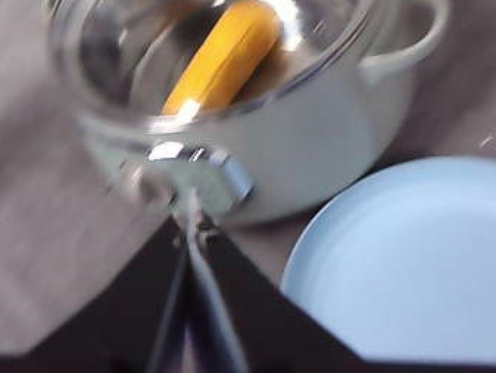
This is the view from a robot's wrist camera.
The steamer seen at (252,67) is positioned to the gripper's right.
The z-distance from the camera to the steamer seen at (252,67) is 20 inches.
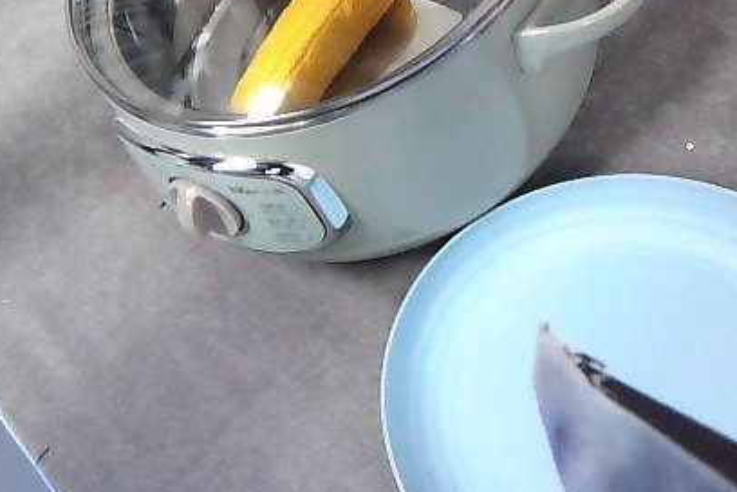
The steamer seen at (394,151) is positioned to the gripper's right.
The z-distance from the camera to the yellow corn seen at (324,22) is 16 inches.
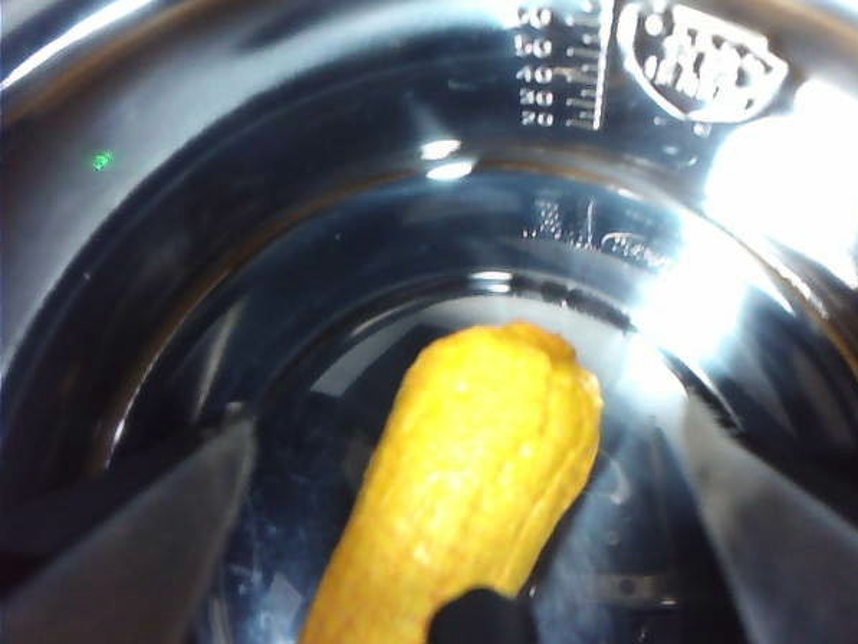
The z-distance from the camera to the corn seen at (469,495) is 4 inches.
